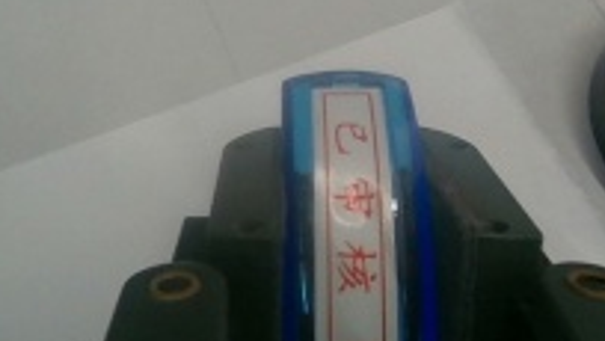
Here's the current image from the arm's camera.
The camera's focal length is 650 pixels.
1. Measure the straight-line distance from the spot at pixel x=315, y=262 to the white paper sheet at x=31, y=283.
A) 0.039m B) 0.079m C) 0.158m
B
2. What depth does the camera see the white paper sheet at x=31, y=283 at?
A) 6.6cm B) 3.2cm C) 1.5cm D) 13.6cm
D
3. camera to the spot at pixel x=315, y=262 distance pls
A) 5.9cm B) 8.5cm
B
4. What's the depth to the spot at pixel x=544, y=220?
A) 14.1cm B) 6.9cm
A
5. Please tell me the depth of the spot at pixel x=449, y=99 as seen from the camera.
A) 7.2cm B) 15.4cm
B
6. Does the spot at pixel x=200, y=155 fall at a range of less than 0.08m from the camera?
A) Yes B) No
B
